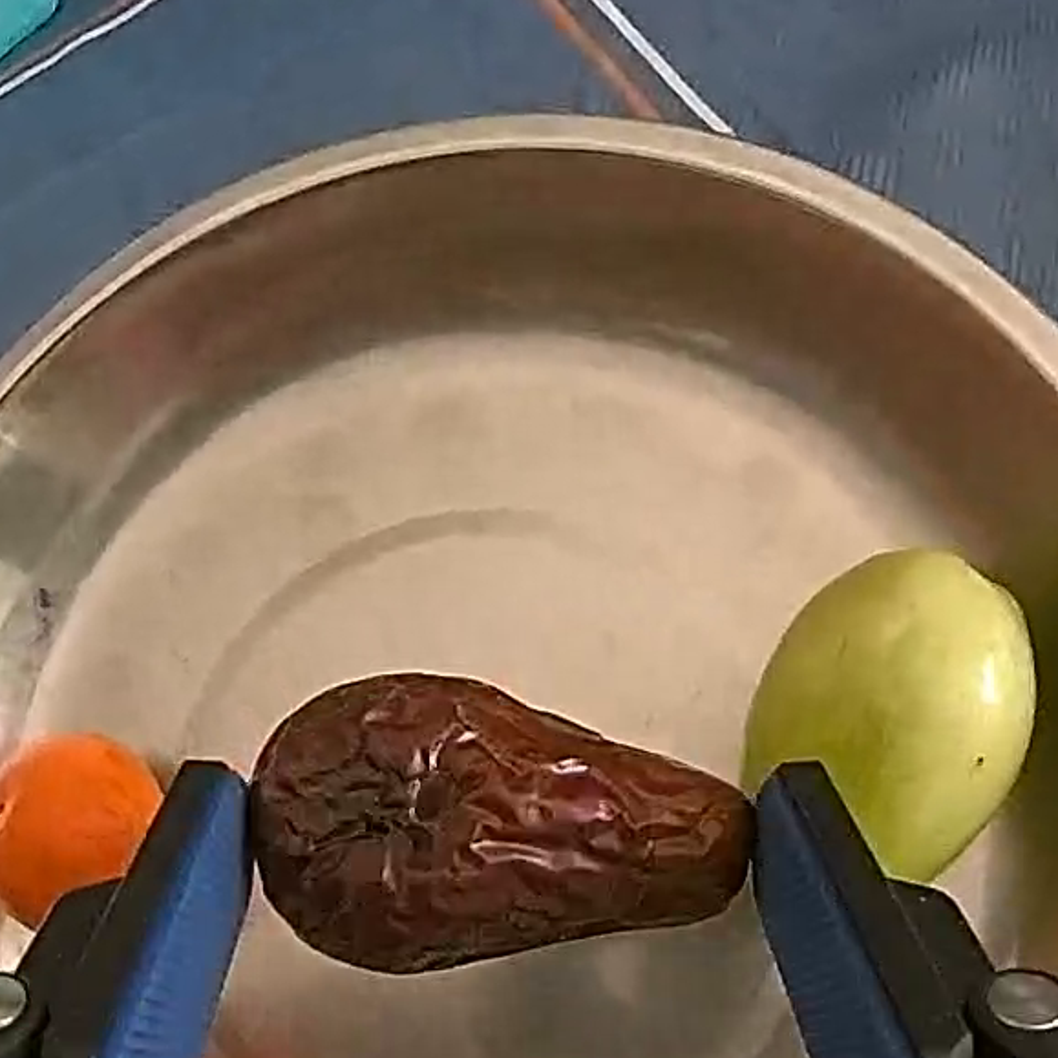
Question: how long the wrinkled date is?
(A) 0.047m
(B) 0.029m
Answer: (A)

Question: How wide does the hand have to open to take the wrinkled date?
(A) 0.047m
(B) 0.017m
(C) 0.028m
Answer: (C)

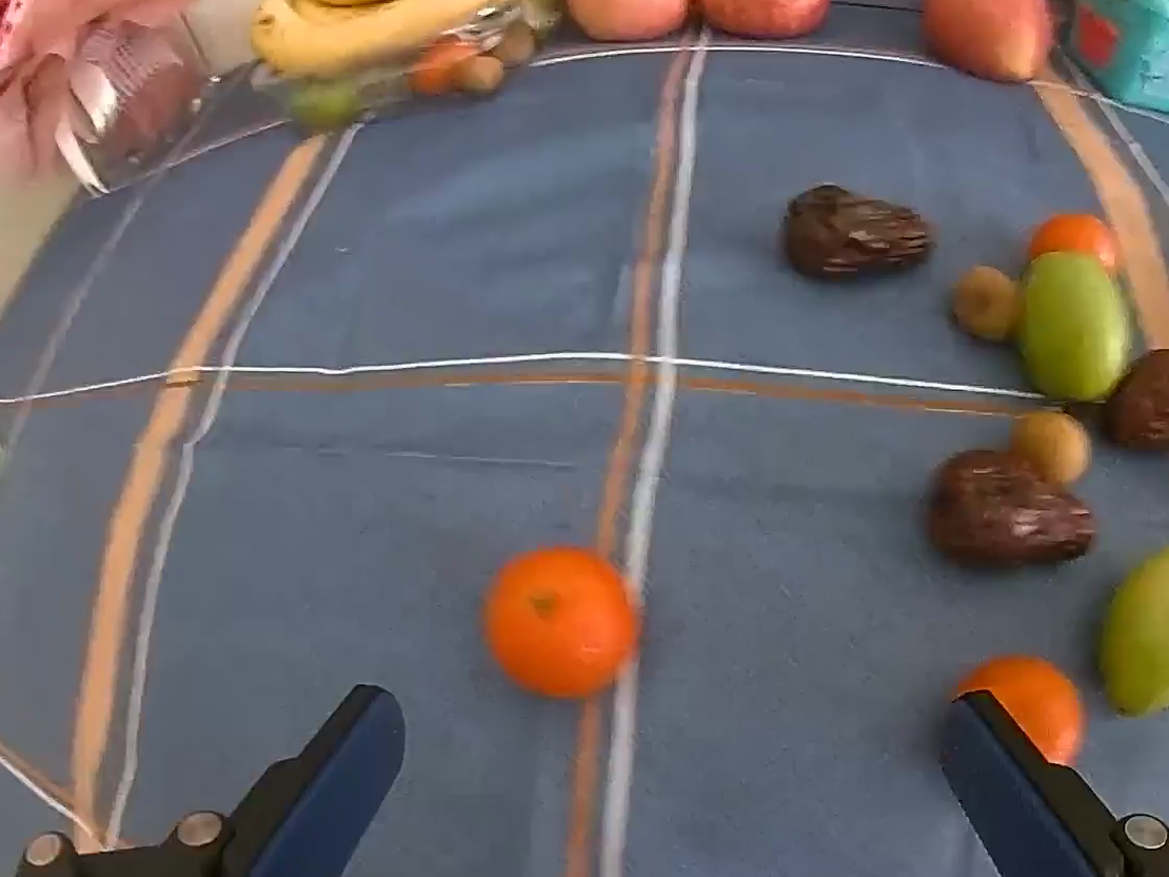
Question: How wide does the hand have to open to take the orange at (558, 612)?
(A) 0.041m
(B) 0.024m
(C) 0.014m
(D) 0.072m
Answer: (A)

